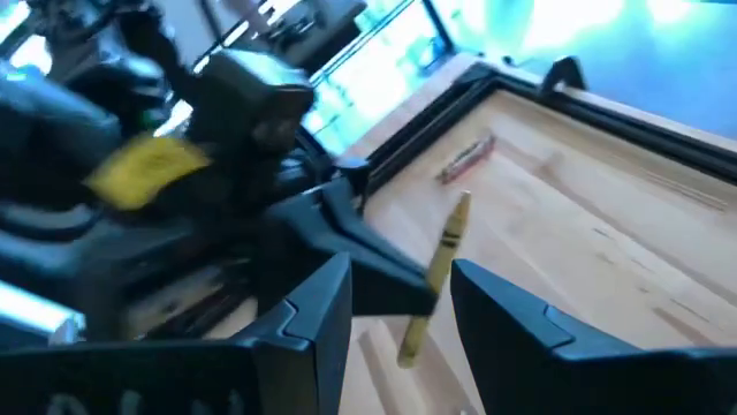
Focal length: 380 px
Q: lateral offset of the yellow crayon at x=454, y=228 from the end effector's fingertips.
Probably 2.2 centimetres right.
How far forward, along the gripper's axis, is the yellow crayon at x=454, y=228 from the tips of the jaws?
4.5 centimetres forward.
